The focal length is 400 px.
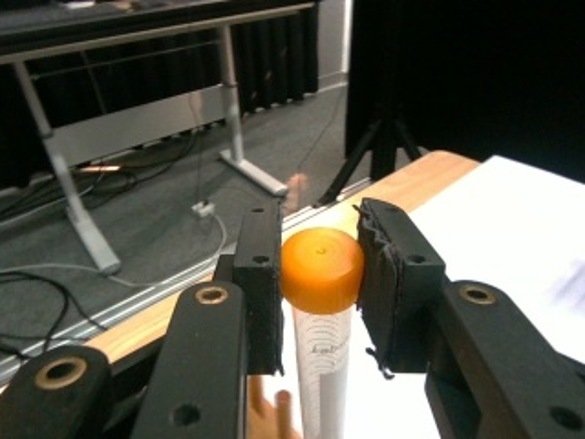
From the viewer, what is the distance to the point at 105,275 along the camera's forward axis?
1.33 m

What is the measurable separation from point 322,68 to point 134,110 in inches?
60.90

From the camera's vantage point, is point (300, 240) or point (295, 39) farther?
point (295, 39)

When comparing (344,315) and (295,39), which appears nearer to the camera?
(344,315)

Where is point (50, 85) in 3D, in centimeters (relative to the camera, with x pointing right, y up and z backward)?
(-97.9, 54.3, -156.3)

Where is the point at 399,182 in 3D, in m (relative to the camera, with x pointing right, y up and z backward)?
(0.164, 0.058, -0.614)

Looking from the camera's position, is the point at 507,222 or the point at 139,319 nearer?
the point at 139,319

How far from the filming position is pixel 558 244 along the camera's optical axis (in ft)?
1.51

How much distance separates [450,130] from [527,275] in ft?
3.42

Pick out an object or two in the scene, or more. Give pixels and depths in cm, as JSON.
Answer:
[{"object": "cap", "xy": [320, 269], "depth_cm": 8.9}]

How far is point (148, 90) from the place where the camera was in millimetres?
1856

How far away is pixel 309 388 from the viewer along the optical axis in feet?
0.34

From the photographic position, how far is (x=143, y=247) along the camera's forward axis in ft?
4.74

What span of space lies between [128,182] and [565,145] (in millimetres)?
1667

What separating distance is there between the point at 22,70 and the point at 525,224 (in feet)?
4.59

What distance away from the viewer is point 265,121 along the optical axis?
237.5 cm

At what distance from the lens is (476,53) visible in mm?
1157

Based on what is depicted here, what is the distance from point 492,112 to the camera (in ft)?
3.88
